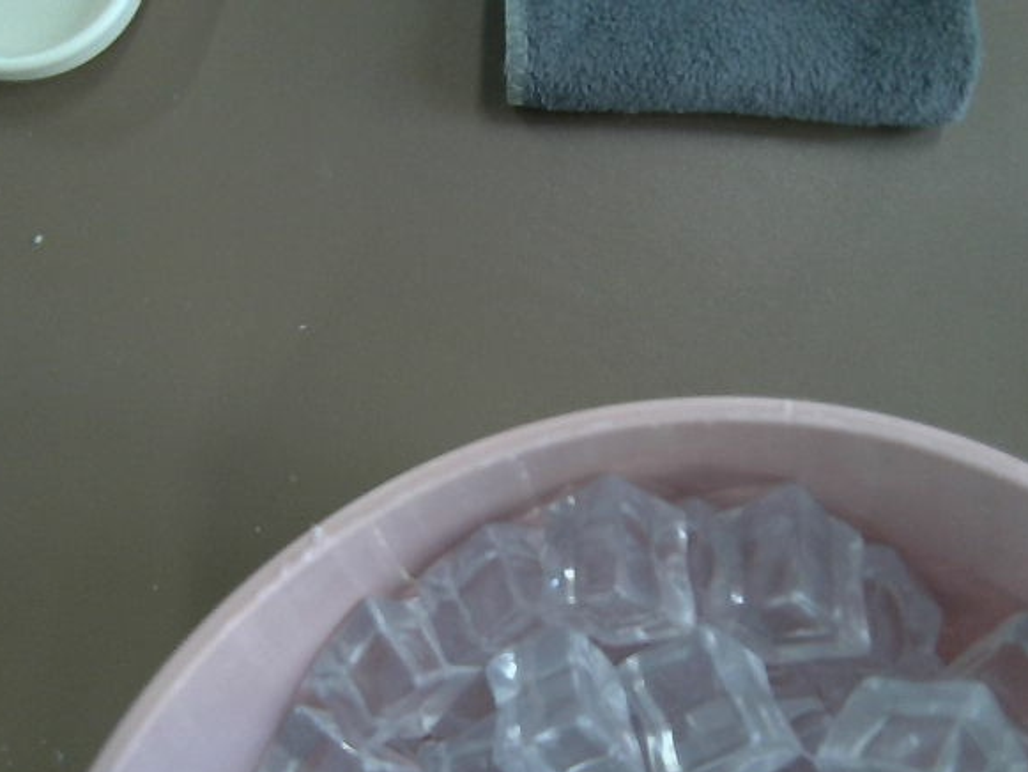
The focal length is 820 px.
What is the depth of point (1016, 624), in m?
0.141
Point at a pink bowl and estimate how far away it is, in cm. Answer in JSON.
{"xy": [935, 494], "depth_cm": 12.8}
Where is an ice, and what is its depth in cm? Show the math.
Position in the image: (565, 742)
Opposite edges: (496, 735), (626, 700)
Apparent span = √((626 − 496)² + (735 − 700)²) = 135 px
True span ≈ 2.4 cm
Distance = focal length × true span ÷ apparent span = 820 × 2.4 ÷ 135 = 14.6 cm
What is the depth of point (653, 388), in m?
0.217
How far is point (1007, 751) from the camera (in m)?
0.141
